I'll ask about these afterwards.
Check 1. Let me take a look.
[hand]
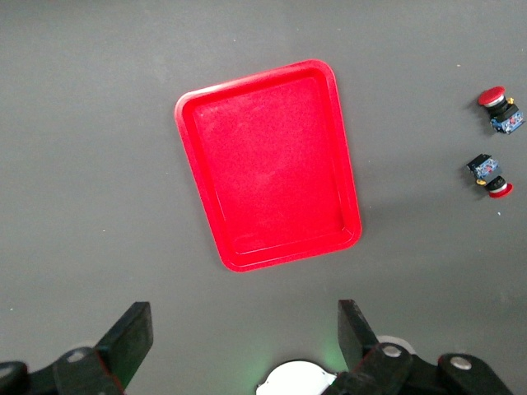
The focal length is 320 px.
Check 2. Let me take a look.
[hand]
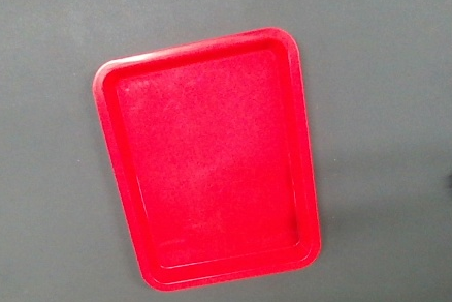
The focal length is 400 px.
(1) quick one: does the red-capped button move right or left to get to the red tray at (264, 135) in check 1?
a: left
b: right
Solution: a
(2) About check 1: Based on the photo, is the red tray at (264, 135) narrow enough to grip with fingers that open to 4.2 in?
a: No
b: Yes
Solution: a
